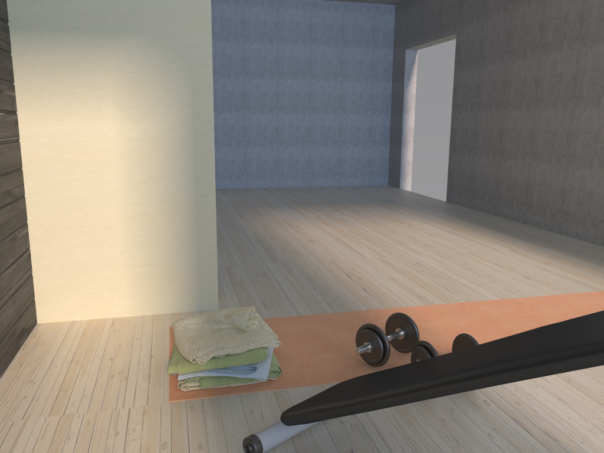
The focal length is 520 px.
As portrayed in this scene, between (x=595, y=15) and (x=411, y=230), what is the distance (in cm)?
232

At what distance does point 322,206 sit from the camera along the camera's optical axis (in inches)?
246

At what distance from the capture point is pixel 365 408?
1278mm

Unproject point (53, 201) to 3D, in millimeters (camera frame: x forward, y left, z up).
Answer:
(2475, 1174, 119)

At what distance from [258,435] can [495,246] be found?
3.23 metres

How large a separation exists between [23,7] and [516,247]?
3.71 metres

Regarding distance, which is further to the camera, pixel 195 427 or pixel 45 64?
pixel 45 64

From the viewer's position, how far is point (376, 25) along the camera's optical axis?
26.2 ft

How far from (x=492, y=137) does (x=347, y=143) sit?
2897 mm

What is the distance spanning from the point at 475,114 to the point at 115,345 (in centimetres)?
499

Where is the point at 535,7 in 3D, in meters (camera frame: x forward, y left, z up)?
(4.97, -2.22, 2.08)

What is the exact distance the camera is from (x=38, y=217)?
2.47m

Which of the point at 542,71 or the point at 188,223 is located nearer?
the point at 188,223

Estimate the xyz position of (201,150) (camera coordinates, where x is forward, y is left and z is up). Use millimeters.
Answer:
(2594, 499, 376)

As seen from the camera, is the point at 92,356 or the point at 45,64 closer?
the point at 92,356

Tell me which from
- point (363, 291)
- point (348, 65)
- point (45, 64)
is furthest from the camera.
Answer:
point (348, 65)

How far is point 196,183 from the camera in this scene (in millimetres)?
2618

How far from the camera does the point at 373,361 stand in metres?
2.09

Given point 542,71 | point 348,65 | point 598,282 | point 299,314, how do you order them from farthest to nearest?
1. point 348,65
2. point 542,71
3. point 598,282
4. point 299,314

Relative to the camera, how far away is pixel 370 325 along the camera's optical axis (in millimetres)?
2095

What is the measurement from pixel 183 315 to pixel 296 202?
3980 mm

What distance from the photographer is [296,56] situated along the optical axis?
307 inches

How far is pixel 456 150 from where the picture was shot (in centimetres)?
645
